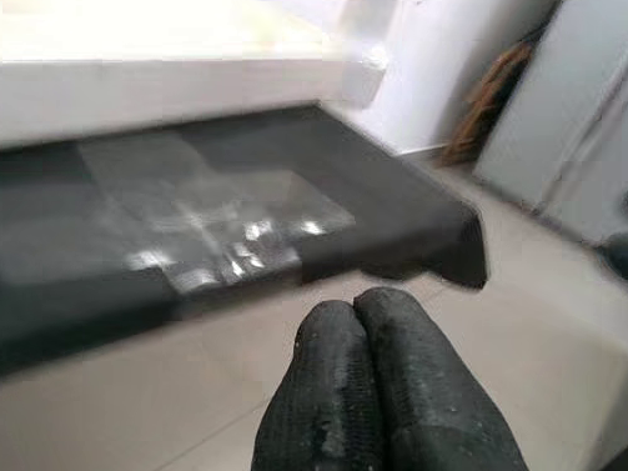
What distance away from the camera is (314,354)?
0.240 feet

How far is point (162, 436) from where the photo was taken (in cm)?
87.6

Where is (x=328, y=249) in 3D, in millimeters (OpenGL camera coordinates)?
(9, -8, -304)

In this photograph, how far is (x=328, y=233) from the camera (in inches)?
12.49

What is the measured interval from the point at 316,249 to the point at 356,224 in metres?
0.047

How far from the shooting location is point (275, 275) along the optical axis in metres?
0.274

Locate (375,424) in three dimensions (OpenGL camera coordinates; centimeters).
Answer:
(0.8, -2.4, -6.3)

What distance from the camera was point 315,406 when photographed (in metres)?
0.064

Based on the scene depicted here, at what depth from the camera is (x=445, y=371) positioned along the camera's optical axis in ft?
0.219

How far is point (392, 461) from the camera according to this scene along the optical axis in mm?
59

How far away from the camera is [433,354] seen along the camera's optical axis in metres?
0.070

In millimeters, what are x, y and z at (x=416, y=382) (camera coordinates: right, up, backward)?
(13, -19, -65)

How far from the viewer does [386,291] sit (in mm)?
86
